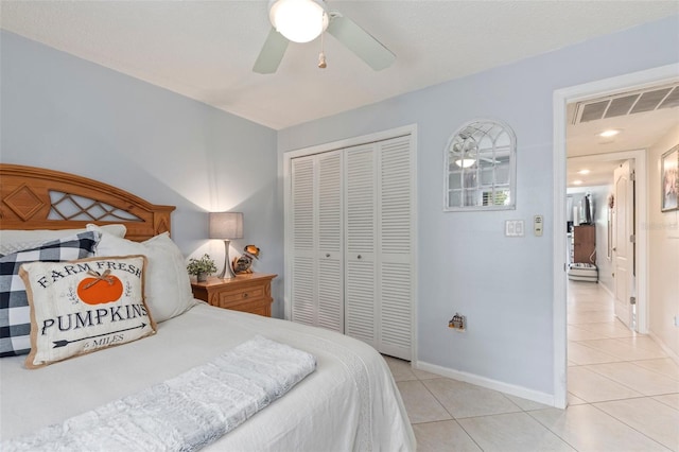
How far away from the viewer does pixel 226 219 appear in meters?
2.76

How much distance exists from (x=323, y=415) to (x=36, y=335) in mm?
1099

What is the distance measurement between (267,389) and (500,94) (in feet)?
7.99

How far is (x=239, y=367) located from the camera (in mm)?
1018

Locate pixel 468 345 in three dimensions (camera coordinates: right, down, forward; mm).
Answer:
(995, 921, 2436)

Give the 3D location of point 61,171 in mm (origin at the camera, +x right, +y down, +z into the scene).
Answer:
(-1796, -352, 2035)

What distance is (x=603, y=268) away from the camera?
260 inches

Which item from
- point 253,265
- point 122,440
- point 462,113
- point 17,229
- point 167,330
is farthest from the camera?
point 253,265

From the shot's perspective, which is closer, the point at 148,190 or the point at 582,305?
the point at 148,190

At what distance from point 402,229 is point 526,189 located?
1.00 m

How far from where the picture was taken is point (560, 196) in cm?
208

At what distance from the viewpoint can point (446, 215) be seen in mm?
2541

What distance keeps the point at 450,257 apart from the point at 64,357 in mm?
2348

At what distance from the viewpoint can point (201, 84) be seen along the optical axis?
2.56 metres

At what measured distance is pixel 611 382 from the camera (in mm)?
2438

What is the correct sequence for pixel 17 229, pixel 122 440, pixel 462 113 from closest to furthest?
1. pixel 122 440
2. pixel 17 229
3. pixel 462 113

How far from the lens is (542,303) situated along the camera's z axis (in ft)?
7.04

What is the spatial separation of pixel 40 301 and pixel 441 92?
275cm

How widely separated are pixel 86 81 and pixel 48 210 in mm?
929

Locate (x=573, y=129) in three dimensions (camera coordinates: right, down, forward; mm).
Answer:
(2301, -944, 3104)

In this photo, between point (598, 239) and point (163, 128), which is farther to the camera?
point (598, 239)

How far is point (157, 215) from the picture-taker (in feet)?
8.11

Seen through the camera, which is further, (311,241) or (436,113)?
(311,241)
